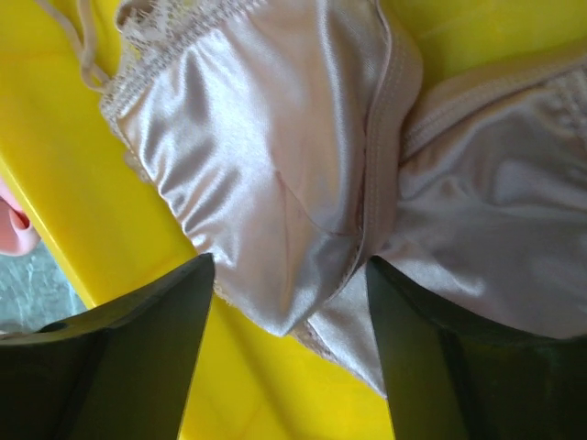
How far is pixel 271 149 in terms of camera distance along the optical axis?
13.9 centimetres

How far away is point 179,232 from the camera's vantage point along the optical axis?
0.217 metres

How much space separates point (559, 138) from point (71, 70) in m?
0.217

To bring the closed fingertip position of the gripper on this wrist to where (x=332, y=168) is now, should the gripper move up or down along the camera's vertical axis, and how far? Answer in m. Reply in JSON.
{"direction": "up", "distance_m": 0.035}

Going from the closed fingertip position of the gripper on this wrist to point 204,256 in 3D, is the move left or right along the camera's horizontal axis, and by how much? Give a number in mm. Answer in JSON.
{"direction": "left", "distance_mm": 32}

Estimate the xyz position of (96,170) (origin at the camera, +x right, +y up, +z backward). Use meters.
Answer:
(-0.105, 0.024, -0.184)

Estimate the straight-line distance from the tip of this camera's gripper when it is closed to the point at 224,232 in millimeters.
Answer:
33

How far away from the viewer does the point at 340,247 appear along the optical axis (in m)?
0.129

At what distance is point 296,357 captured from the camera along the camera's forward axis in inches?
8.86

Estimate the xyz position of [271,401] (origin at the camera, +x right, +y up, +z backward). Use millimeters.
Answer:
(-20, -128, -250)

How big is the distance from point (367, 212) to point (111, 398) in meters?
0.089

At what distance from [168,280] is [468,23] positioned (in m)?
0.130

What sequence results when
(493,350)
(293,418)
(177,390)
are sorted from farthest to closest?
(293,418)
(177,390)
(493,350)

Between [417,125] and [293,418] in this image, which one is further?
[293,418]

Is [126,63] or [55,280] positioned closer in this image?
[126,63]

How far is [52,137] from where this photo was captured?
0.172m

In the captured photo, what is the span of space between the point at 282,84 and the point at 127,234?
0.122 m

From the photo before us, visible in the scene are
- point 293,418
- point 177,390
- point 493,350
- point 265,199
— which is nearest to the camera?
point 493,350

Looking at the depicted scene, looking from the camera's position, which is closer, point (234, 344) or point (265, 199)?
point (265, 199)

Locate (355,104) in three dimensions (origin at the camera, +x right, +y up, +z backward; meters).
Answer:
(0.017, 0.036, -0.112)

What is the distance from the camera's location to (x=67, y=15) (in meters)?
0.180

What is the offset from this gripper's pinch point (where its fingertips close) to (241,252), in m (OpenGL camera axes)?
(-0.020, 0.003, -0.008)

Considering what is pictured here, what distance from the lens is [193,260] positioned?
0.133 metres

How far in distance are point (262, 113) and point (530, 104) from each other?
8.9 cm

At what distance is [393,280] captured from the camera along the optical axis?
0.361 ft

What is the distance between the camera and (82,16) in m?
0.174
